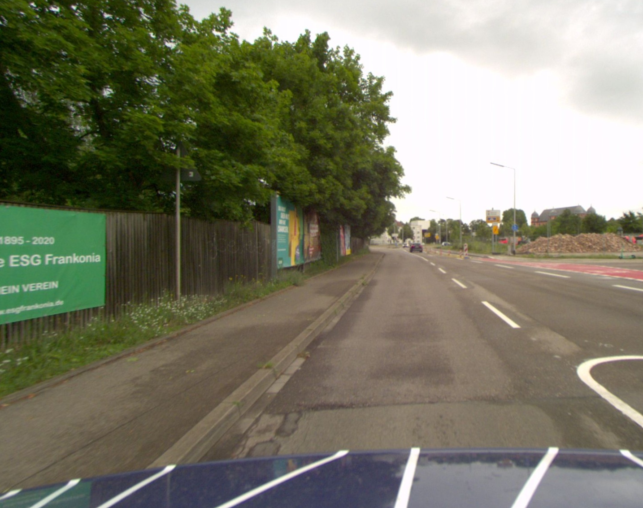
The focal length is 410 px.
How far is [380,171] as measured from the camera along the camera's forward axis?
22.5m

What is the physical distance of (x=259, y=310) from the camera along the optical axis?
9.91 m

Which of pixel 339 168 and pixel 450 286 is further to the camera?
pixel 339 168

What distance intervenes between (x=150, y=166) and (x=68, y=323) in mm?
2695

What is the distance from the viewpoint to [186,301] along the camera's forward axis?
32.0 ft

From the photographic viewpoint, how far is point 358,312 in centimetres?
968

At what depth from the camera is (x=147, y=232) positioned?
8.63 meters

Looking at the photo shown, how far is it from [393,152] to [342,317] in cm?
1539

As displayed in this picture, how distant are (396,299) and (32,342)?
309 inches

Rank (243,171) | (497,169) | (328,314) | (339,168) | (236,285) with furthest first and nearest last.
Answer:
(497,169)
(339,168)
(236,285)
(243,171)
(328,314)

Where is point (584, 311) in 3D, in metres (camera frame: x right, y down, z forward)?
(6.53, 1.44, 8.97)

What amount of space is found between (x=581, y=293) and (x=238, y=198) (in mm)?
10986

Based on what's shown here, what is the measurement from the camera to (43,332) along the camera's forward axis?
677 centimetres

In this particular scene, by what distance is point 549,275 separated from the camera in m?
18.9

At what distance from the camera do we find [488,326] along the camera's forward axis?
26.3ft

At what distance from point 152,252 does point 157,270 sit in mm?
397

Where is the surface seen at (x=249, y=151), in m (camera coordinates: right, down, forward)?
(-1.39, -2.19, 9.22)

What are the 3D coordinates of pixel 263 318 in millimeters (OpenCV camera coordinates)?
(-1050, 1311, 8992)

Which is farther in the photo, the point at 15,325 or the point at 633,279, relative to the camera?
the point at 633,279

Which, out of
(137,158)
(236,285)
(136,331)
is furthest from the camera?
(236,285)

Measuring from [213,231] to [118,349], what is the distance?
186 inches

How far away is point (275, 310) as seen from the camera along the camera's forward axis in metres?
9.91
